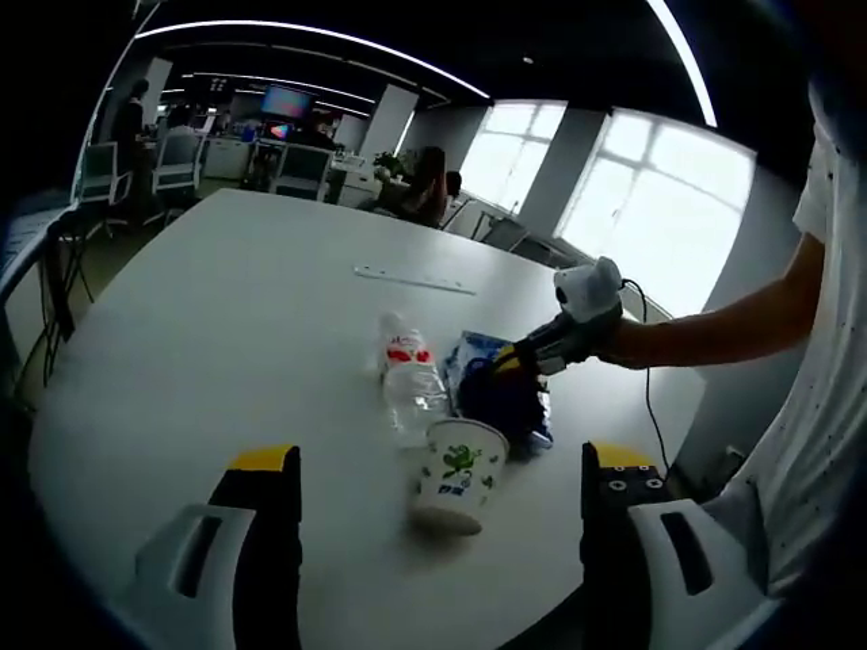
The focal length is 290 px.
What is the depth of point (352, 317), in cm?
39.9
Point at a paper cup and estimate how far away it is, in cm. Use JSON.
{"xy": [465, 457], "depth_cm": 19.5}
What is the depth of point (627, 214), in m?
2.166
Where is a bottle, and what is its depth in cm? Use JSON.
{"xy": [413, 392], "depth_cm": 25.4}
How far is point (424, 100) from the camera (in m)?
4.997
